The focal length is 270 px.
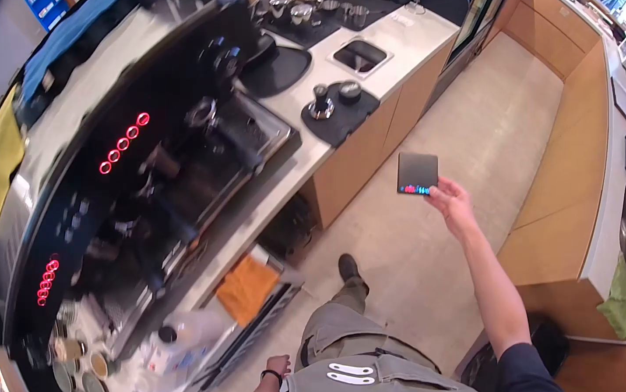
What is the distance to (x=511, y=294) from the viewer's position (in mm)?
369

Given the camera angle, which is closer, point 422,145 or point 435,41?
point 435,41

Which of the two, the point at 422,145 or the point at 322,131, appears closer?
the point at 322,131

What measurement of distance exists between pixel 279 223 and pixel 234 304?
1.739ft

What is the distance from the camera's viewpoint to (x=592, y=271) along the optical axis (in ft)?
1.556

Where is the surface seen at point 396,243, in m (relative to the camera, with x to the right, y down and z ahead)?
(0.462, 0.262, 1.424)

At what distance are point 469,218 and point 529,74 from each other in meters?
2.636

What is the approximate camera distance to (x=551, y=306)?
639mm

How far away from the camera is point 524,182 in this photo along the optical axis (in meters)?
1.503

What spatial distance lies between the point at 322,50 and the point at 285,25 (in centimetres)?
20.5

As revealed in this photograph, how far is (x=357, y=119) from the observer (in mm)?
705

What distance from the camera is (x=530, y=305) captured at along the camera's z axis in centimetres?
71.7

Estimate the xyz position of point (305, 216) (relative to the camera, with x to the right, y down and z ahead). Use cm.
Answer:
(-3.4, 9.1, 119.6)

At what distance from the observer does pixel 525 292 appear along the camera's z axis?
0.726 metres

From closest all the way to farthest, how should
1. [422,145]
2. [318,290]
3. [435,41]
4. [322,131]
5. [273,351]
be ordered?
[322,131]
[435,41]
[273,351]
[318,290]
[422,145]

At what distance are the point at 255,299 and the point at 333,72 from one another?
67.5cm

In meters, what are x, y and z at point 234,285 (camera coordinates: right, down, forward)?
(-0.205, 0.224, 0.647)

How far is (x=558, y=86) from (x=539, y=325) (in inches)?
101.57

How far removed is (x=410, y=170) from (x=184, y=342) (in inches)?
24.72

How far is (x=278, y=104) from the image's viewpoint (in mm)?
737

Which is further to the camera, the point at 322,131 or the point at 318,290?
the point at 318,290

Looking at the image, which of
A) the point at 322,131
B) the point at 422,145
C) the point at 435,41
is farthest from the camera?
the point at 422,145

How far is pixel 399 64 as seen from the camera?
754 millimetres
